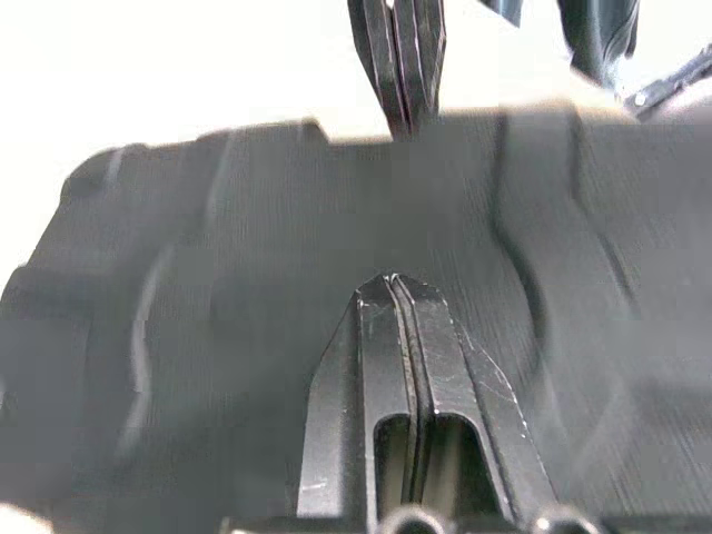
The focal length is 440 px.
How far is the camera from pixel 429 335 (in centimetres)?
7.4

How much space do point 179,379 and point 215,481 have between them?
3.5 centimetres

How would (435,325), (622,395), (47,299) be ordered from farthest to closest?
(47,299), (622,395), (435,325)

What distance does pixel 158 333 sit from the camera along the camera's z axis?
0.15m

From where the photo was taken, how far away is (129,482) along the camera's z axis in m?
0.13

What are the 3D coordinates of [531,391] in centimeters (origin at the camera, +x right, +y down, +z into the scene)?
(4.6, 3.2, 11.5)

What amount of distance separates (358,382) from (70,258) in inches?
6.69

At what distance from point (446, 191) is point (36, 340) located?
0.16 m

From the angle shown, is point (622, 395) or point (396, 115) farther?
point (396, 115)

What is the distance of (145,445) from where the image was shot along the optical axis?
134 mm

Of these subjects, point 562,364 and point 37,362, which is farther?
point 37,362

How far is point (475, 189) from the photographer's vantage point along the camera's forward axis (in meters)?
0.15

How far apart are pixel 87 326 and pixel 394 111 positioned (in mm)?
138

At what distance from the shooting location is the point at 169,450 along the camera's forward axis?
0.13 metres

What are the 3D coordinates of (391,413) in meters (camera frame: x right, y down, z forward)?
(0.005, 0.020, 0.060)

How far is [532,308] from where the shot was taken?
0.407 feet

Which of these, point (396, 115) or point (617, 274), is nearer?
point (617, 274)

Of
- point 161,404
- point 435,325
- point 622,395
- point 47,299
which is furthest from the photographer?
point 47,299

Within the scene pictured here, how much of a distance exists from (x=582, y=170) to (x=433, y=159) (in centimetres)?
4.8

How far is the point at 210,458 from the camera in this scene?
0.13 metres

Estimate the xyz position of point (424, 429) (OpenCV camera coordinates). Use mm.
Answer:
(10, 23, 62)

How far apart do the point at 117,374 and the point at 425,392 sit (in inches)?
5.01

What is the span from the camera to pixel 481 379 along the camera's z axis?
68 mm
